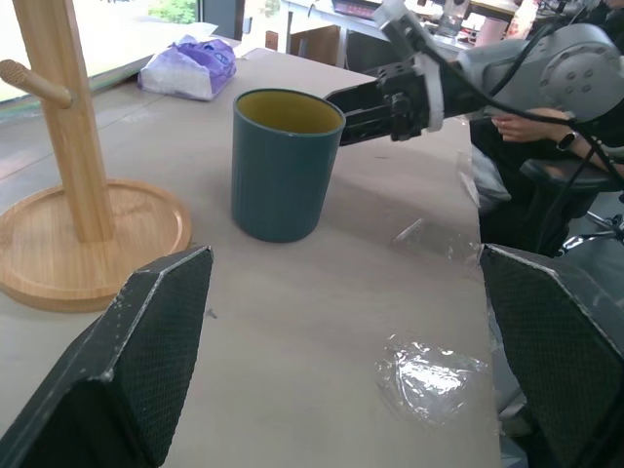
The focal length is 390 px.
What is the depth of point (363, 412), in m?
0.196
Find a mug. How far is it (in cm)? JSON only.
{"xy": [284, 166], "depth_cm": 25.0}
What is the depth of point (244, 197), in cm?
27.3
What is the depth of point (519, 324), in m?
0.080
